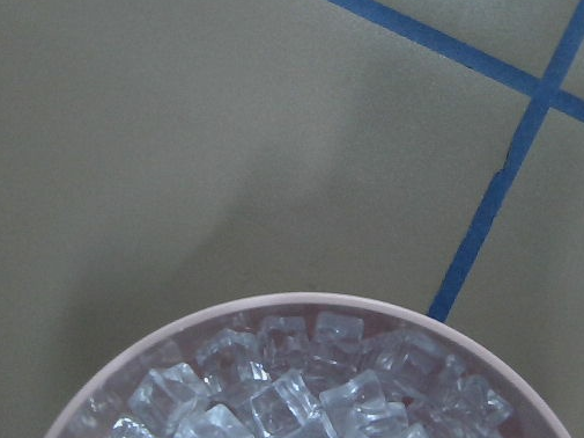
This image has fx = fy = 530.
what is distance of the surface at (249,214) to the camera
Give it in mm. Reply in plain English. I'd say 270 mm.
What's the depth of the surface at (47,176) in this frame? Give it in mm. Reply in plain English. I'd say 273 mm.
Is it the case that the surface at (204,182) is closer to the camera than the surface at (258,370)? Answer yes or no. No
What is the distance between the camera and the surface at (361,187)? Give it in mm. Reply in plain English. I'd say 270 mm.
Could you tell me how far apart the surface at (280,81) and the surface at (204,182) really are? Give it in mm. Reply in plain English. roughly 64 mm
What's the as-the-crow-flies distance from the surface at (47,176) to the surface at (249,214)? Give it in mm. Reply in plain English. Straight line: 105 mm.
